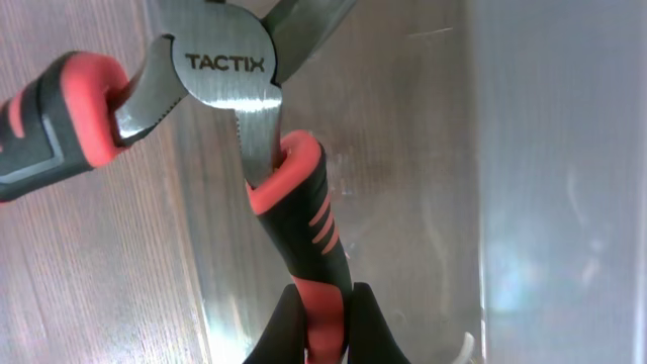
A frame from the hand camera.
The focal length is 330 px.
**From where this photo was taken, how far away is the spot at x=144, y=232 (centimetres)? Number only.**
17.6

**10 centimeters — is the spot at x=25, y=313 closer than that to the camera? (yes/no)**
no

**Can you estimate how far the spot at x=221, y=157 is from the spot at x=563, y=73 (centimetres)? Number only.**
20.1

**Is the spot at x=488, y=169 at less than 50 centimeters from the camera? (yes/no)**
yes

